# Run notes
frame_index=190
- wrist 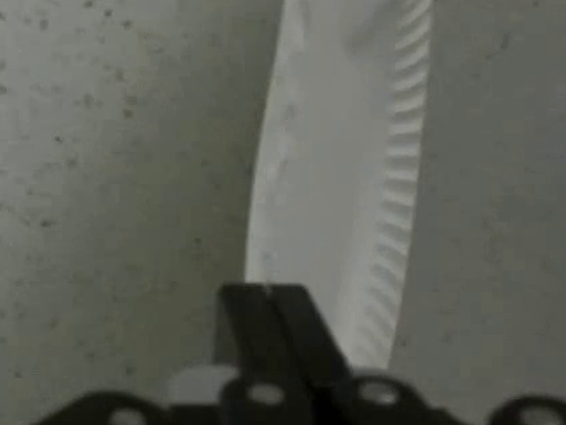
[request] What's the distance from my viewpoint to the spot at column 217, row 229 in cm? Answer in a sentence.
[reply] I'd estimate 31.7 centimeters.
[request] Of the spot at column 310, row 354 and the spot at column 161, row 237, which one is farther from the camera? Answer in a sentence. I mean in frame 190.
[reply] I'd go with the spot at column 161, row 237.
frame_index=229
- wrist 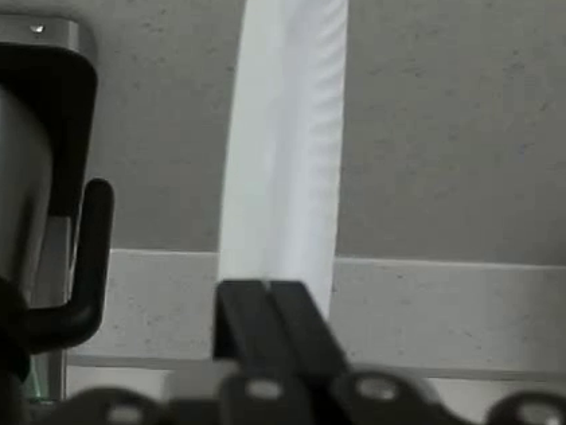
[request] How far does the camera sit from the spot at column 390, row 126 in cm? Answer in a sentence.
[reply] The camera is 73.5 centimeters from the spot at column 390, row 126.
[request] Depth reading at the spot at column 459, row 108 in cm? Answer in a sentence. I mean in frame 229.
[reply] Its depth is about 72.7 centimeters.
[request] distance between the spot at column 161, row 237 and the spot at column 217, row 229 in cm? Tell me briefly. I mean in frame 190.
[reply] Around 2.4 centimeters, point to point.
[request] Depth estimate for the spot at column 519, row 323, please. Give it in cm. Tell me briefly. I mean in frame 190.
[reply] Roughly 49.4 centimeters from the viewpoint.
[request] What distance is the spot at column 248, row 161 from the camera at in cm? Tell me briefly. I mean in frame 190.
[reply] Roughly 31.8 centimeters from the viewpoint.
